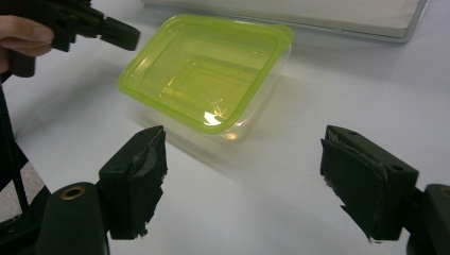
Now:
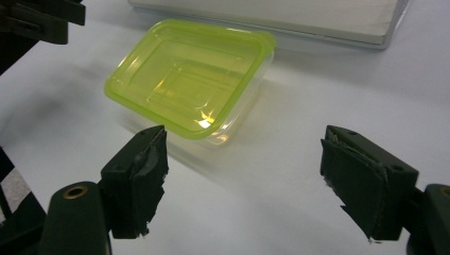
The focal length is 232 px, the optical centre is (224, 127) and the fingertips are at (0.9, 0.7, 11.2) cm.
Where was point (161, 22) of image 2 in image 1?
[175, 17]
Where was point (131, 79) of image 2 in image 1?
[144, 74]
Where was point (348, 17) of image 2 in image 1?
[368, 10]
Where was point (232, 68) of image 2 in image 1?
[248, 64]
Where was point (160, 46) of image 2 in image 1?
[174, 41]
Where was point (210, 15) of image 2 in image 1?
[224, 10]
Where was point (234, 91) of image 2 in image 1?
[249, 87]
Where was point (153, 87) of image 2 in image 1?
[166, 82]
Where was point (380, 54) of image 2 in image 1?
[401, 48]
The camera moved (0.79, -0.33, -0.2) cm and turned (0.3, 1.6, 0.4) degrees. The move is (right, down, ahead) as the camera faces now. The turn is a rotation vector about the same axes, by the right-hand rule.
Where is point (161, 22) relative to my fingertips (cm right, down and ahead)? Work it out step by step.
Match in image 1: (175, 17)
Lens distortion: small
Without the rotation = (175, 17) rotated by (-0.3, -1.6, -0.4) degrees = (168, 18)
Shift in x = 168 - 161 = 7 px, too small to triangulate
Estimated depth ≈ 26.1 cm
Right of the camera = (x - centre x) · depth / focal length = (161 - 224) · 26.1 / 232 = -7.1 cm
Down from the camera = (y - centre y) · depth / focal length = (22 - 127) · 26.1 / 232 = -11.8 cm
Offset = (right, down, depth) - fingertips = (-7.1, -11.8, 26.1) - (0.9, 0.7, 11.2) = (-8.0, -12.5, 14.9) cm
Between the fingers? no
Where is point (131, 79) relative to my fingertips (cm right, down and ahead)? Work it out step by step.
Match in image 1: (144, 74)
Lens distortion: small
Without the rotation = (144, 74) rotated by (-0.3, -1.6, -0.4) degrees = (136, 75)
Shift in x = 136 - 131 = 5 px, too small to triangulate
Estimated depth ≈ 25.3 cm
Right of the camera ≈ -10.3 cm
Down from the camera ≈ -5.3 cm
Offset = (right, down, depth) - fingertips = (-10.3, -5.3, 25.3) - (0.9, 0.7, 11.2) = (-11.2, -6.0, 14.1) cm
Between the fingers? no
